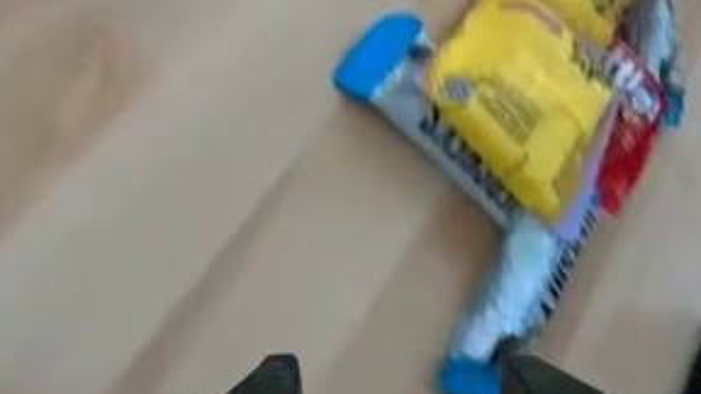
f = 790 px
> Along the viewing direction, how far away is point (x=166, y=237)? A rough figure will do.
21 centimetres.
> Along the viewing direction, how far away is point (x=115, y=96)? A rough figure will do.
21 centimetres.
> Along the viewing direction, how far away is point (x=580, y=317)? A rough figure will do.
29 centimetres.
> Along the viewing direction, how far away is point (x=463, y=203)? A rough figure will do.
27 centimetres.
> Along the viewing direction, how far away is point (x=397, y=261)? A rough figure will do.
25 centimetres.
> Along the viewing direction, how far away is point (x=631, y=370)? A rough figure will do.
30 centimetres.
